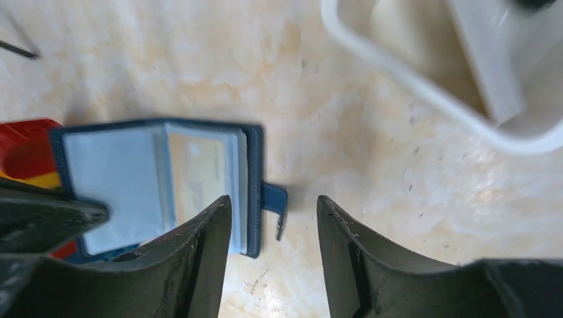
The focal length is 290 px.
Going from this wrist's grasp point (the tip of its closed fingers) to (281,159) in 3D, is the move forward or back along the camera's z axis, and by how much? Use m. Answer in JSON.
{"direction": "forward", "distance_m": 0.053}

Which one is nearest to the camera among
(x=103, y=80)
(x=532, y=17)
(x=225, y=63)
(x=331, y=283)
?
(x=331, y=283)

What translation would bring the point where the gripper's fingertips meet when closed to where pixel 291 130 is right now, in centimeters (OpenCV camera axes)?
(1.1, -4.1, 4.4)

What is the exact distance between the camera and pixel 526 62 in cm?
14.0

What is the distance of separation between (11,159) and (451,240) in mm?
322

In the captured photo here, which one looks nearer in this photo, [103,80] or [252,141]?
[252,141]

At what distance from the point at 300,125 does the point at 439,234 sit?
0.110 m

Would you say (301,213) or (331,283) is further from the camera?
(301,213)

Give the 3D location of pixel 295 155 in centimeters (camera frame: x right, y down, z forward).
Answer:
(1.0, -0.4, 19.7)

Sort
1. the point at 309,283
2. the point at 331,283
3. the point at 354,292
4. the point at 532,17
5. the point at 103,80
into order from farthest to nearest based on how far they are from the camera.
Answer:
the point at 103,80 → the point at 309,283 → the point at 532,17 → the point at 331,283 → the point at 354,292

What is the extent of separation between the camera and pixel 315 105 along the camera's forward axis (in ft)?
0.600

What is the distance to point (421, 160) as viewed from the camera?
169 millimetres

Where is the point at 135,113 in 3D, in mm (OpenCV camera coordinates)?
(-123, -40, 239)

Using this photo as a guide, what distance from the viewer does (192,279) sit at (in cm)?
7.9

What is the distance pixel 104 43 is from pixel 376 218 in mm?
251

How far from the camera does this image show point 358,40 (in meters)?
0.106

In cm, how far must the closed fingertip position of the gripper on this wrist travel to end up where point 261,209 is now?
7.1

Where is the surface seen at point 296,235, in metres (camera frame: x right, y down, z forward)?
(0.011, 0.055, 0.213)

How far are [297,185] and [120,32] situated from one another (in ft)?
0.601

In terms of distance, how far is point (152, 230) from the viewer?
0.234m

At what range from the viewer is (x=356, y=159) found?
18.3 centimetres

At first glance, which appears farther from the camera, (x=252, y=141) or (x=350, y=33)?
(x=252, y=141)

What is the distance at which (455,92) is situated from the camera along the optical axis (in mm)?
154

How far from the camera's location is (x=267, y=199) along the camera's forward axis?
0.212 meters

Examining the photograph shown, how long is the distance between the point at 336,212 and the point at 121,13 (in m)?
0.223

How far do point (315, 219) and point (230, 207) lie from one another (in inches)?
3.40

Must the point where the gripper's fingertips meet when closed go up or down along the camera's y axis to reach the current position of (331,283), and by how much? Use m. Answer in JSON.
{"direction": "down", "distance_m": 0.025}
